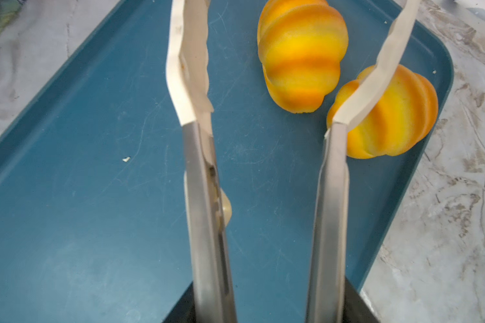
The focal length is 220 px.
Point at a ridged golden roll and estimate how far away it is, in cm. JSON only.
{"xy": [302, 27], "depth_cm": 14.3}
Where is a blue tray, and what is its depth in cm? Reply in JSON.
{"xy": [76, 255], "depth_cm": 15.1}
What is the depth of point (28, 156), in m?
0.154
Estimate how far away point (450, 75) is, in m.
0.209
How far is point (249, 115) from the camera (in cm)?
18.0
